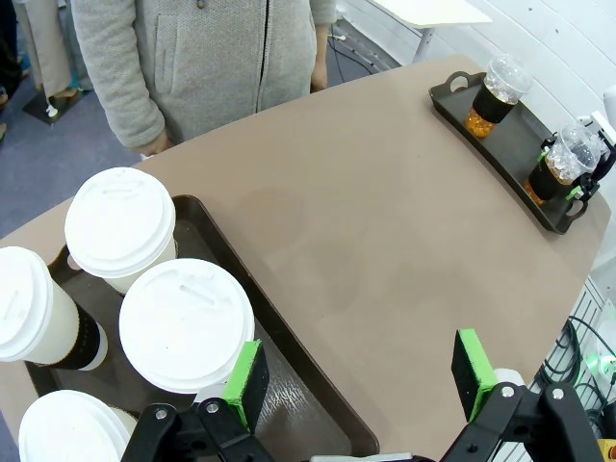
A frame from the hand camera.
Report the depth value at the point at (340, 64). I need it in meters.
1.970
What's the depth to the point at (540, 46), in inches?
45.7
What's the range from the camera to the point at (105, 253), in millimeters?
245
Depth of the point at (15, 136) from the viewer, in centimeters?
142.6
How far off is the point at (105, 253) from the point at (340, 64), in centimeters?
206.4
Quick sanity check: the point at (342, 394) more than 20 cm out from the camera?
yes
